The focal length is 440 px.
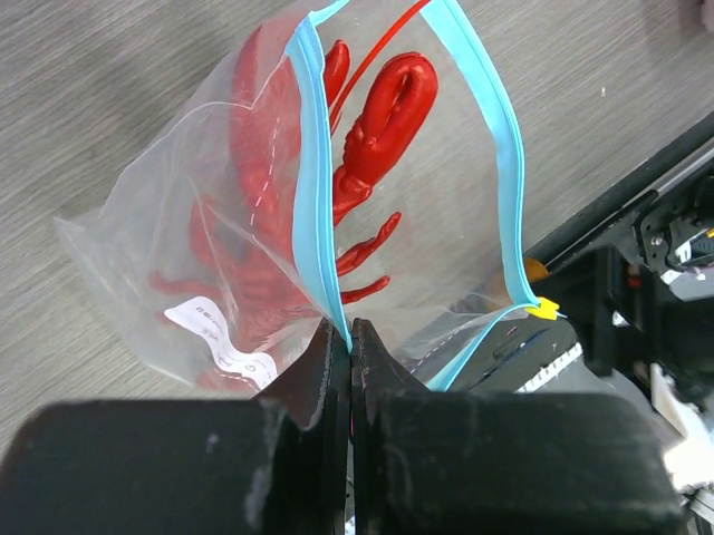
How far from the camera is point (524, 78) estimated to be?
375mm

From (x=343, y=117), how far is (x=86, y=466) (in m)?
0.327

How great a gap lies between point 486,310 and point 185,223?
29.1cm

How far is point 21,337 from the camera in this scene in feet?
0.985

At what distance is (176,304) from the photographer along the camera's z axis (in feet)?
1.053

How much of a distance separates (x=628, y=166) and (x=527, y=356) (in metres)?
0.226

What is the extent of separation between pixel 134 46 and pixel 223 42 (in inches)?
2.15

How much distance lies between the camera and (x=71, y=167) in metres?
0.280

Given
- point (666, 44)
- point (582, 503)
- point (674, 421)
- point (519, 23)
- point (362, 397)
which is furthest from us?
point (666, 44)

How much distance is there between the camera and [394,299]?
0.400 metres

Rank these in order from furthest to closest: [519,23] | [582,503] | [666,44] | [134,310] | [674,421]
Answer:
[666,44]
[519,23]
[134,310]
[674,421]
[582,503]

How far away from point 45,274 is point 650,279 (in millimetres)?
426

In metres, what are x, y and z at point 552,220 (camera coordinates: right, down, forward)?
(0.195, -0.050, 0.437)

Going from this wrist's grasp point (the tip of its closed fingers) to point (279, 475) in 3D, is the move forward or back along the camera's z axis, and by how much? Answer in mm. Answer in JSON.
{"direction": "back", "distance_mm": 114}

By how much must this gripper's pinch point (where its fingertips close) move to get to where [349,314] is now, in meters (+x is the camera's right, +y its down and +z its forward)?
(-0.004, 0.022, 0.240)

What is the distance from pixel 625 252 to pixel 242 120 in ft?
1.415

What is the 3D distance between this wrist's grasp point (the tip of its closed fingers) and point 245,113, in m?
0.214

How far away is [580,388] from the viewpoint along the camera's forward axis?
0.535 meters

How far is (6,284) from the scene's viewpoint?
0.942 feet

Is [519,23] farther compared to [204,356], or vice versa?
[519,23]

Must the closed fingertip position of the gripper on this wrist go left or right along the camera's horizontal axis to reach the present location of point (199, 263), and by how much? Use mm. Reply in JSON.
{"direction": "left", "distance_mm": 112}

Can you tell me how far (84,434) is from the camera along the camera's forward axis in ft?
0.106

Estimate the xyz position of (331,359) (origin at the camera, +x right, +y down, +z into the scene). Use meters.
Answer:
(-0.006, 0.021, 0.101)

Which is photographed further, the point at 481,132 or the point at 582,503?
the point at 481,132

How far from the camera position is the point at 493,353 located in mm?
464

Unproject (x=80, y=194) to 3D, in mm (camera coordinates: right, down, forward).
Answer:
(-183, -50, 286)

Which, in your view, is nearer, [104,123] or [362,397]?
[362,397]
